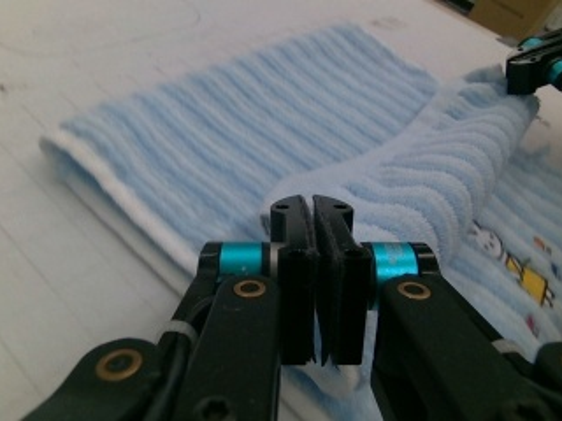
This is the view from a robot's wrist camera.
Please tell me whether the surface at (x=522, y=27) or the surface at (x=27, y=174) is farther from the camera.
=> The surface at (x=522, y=27)
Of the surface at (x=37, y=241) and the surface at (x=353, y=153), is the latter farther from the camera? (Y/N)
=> Y
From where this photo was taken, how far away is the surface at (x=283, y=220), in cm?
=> Around 10.0cm
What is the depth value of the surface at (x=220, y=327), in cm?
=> Around 6.1cm
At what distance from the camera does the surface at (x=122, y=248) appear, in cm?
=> Around 14.5cm
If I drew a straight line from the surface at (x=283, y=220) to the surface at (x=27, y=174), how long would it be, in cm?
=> Around 12.1cm
